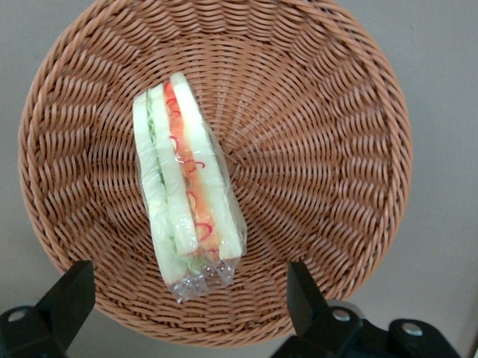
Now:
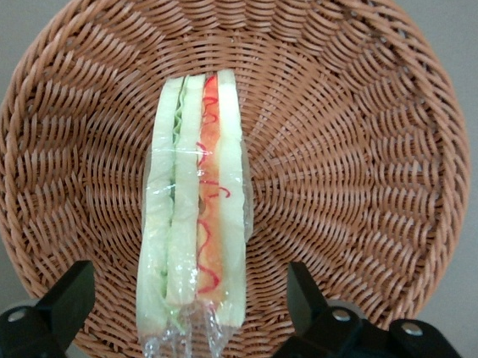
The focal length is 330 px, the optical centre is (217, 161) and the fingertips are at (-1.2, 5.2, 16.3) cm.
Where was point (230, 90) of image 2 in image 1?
[184, 88]
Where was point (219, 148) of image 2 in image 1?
[187, 134]
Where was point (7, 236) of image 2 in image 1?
[42, 236]
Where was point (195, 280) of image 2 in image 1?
[195, 233]
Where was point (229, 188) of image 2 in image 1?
[202, 160]
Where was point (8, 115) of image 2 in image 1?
[25, 137]
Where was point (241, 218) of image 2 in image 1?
[217, 179]
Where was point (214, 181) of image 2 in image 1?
[190, 159]
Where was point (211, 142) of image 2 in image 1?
[179, 131]
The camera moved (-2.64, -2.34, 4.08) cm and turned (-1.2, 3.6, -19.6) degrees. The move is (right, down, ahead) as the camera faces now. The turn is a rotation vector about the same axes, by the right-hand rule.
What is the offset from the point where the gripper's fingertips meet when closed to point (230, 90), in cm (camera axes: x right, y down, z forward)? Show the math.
Match in image 1: (184, 88)
Lens distortion: small
Without the rotation = (184, 88) rotated by (1.2, -3.6, 19.6) degrees = (191, 70)
Parallax in x = 191 - 230 = -39 px
Pixels from centre = 191 - 217 = -26 px
Depth = (focal length * move right - pixels from centre * move ahead) / parallax = (330 * (-2.64) - (-26) * 4.08) / (-39) = (-871.2 - (-106.08)) / (-39) = -765.12 / (-39) = 19.6 cm
Right of the camera = (x - centre x) * depth / focal length = (230 - 217) * 19.6 / 330 = 0.8 cm
Down from the camera = (y - centre y) * depth / focal length = (90 - 161) * 19.6 / 330 = -4.2 cm
From the fingertips = (right, down, depth) - fingertips = (0.8, -4.2, 19.6) - (-1.2, 5.2, 16.3) = (2.0, -9.4, 3.3) cm
Between the fingers? no
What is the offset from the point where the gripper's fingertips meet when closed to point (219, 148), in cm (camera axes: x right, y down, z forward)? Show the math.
Match in image 1: (187, 134)
Lens distortion: small
Without the rotation = (187, 134) rotated by (1.2, -3.6, 19.6) degrees = (178, 115)
Parallax in x = 178 - 219 = -41 px
Pixels from centre = 178 - 217 = -39 px
Depth = (focal length * move right - pixels from centre * move ahead) / parallax = (330 * (-2.64) - (-39) * 4.08) / (-41) = (-871.2 - (-159.12)) / (-41) = -712.08 / (-41) = 17.4 cm
Right of the camera = (x - centre x) * depth / focal length = (219 - 217) * 17.4 / 330 = 0.1 cm
Down from the camera = (y - centre y) * depth / focal length = (148 - 161) * 17.4 / 330 = -0.7 cm
From the fingertips = (right, down, depth) - fingertips = (0.1, -0.7, 17.4) - (-1.2, 5.2, 16.3) = (1.3, -5.9, 1.1) cm
Between the fingers? no
